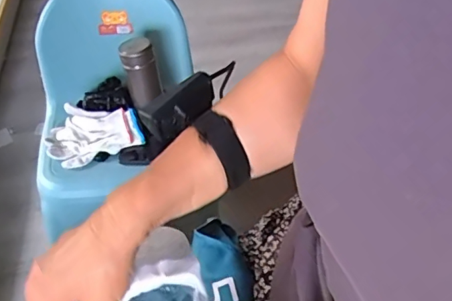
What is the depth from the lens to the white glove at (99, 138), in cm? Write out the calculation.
Opposite edges: (44, 137), (145, 137)
Actual size across the line of sight ≈ 19.7 cm
Size in the image = 145 - 44 = 101 px
Focal length ≈ 490 px
Distance from the camera = focal length * actual size / size in the image = 490 * 19.7 / 101 = 95.6 cm
